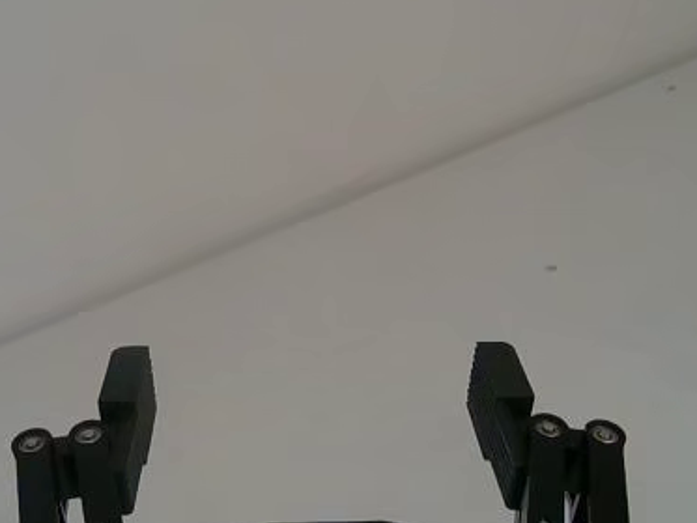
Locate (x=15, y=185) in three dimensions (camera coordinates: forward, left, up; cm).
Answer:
(38.7, 18.1, 4.1)

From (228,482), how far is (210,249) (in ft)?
0.645

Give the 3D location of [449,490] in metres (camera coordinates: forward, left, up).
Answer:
(0.275, -0.037, -0.085)

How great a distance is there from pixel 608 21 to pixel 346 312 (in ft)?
1.048

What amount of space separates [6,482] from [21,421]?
0.132ft

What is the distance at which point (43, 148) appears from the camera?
1.272 ft

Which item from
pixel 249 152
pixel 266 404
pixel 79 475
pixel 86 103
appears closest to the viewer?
pixel 79 475

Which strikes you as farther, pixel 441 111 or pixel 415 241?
pixel 441 111

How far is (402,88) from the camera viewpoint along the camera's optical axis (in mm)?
485

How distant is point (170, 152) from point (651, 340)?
10.70 inches

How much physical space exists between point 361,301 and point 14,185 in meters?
0.198

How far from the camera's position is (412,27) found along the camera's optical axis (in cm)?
47.2

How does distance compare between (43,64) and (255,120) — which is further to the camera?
(255,120)

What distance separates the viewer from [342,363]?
34.8cm

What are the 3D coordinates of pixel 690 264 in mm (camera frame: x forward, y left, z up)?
(371, -165, -2)

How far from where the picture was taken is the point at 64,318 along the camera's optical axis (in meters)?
0.424

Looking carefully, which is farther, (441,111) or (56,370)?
(441,111)

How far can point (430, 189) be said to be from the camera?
1.601 ft

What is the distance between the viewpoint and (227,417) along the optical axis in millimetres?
327

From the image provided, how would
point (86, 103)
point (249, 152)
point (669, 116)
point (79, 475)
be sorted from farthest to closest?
1. point (669, 116)
2. point (249, 152)
3. point (86, 103)
4. point (79, 475)

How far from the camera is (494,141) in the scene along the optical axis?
0.534 m

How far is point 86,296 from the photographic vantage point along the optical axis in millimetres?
430

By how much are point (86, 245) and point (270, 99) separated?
13.9 cm
